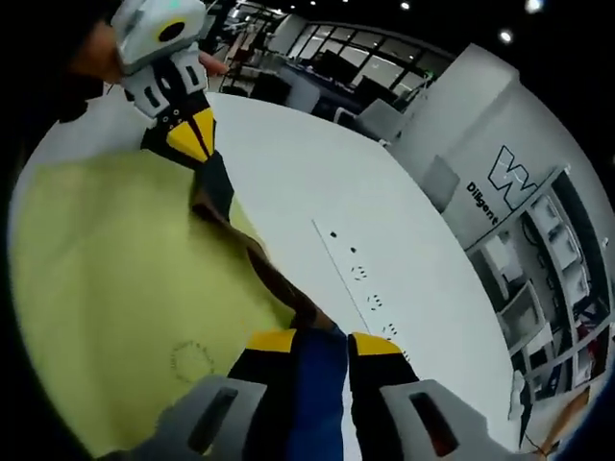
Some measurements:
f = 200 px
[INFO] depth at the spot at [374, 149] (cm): 68.9
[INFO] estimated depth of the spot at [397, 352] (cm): 7.8
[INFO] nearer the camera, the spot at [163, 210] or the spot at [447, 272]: spot at [163, 210]
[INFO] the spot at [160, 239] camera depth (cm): 13.9
